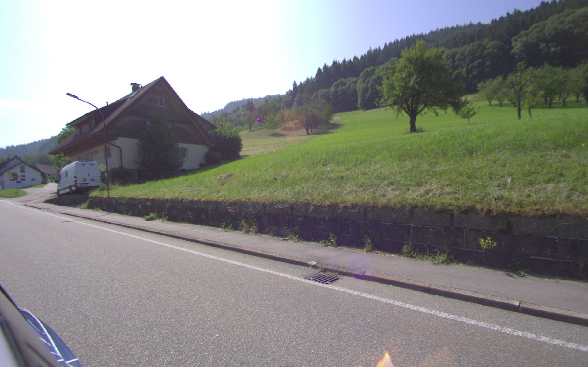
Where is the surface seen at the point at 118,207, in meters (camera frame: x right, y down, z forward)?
(-9.27, 1.30, 16.61)

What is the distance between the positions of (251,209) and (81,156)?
113ft

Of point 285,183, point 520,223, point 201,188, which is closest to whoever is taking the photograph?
point 520,223

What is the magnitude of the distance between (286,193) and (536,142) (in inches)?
227

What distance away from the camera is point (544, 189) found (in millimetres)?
4865

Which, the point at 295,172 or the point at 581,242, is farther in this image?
the point at 295,172

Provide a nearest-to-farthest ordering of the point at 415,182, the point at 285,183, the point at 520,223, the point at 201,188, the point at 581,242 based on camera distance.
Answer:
the point at 581,242 < the point at 520,223 < the point at 415,182 < the point at 285,183 < the point at 201,188

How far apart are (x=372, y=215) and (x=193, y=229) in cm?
624

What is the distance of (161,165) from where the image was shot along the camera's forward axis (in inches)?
1199

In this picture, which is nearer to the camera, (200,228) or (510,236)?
(510,236)

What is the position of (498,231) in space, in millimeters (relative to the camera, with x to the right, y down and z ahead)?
(3391, 769, 4951)

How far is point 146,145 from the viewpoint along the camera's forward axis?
30.5 meters

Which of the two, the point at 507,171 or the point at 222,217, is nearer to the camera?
the point at 507,171

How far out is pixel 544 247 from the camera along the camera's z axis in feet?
14.7

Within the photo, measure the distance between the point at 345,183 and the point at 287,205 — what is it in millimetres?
1649

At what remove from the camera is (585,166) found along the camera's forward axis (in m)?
4.97

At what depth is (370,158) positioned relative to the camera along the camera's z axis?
8.68 meters

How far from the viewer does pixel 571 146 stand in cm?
572

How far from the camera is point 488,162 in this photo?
6.02 meters

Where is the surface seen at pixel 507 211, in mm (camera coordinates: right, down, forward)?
(3497, 453, 4894)

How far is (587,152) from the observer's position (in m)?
5.38

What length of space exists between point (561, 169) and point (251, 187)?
7.68 metres

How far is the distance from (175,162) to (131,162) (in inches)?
171
